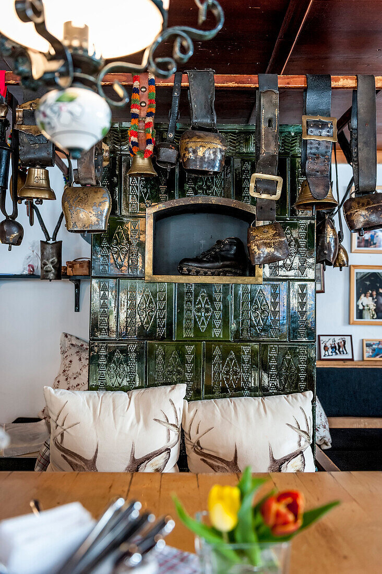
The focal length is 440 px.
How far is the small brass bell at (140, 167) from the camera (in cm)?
208.8
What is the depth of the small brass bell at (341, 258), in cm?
308.8
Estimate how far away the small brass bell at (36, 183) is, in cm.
213.7
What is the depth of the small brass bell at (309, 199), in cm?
216.8
